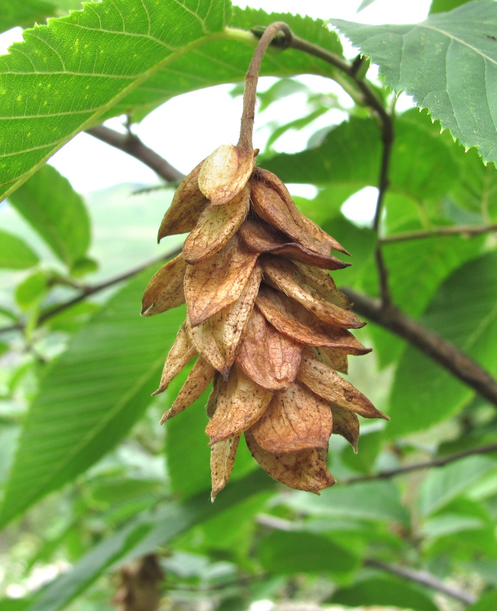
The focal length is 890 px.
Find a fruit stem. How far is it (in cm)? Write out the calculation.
Location: (253, 81)
Endpoints: (239, 146), (275, 21)
Span in the image = sqrt((275 - 239)^2 + (146 - 21)^2) = 130 px
Physical span: about 1.6 cm
Distance = focal length * physical span / span in the image = 890 * 1.6 / 130 = 11.0 cm
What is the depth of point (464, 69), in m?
0.122
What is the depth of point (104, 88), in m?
0.118
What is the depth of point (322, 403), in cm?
10.4
